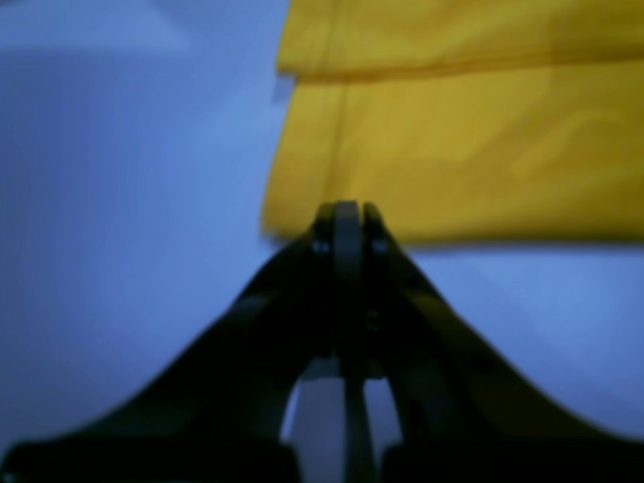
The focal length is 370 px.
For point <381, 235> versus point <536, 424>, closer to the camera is point <536, 424>.
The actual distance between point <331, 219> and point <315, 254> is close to 1.5 cm.
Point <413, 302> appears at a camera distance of 7.7 cm.
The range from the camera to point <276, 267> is 9.0 cm.
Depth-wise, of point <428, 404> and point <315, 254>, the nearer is point <428, 404>.
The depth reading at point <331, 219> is 10.5 cm.
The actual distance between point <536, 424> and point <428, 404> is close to 2.6 cm.
